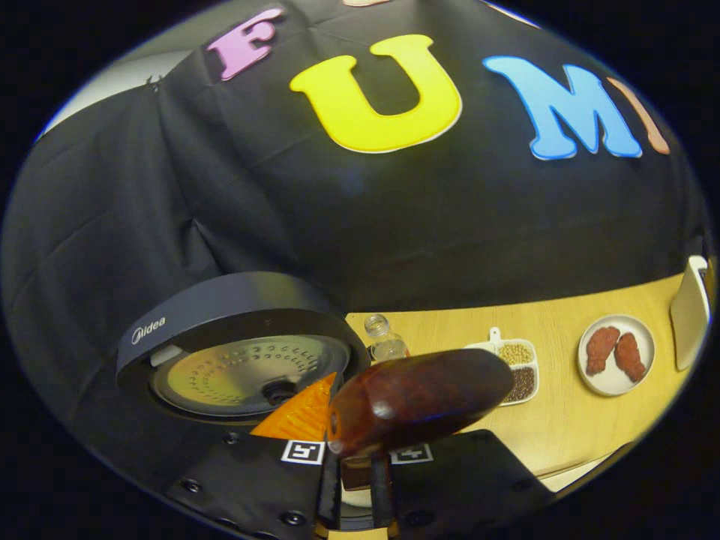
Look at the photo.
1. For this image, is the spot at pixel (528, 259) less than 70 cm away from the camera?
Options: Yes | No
Yes
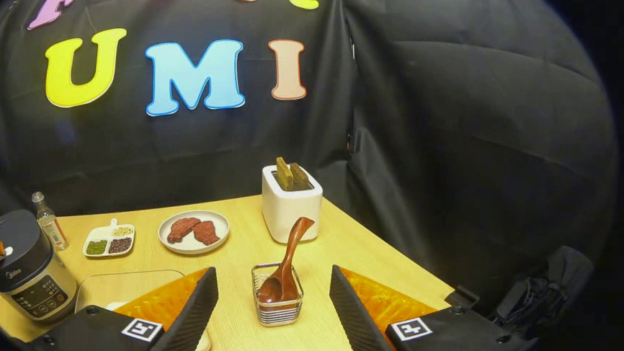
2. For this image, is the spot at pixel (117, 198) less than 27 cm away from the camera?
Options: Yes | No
No
